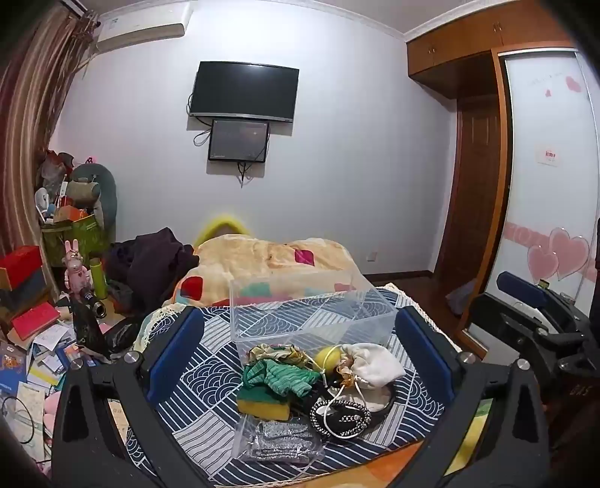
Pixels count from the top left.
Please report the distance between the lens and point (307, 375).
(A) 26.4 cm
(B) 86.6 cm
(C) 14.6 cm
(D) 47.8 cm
A
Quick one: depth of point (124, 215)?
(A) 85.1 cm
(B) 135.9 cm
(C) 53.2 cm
B
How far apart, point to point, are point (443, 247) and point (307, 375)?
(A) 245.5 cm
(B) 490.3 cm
A
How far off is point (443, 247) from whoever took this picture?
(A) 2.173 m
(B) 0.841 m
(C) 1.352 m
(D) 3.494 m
A
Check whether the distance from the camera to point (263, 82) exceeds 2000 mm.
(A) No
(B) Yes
A
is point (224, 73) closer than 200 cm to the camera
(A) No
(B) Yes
B
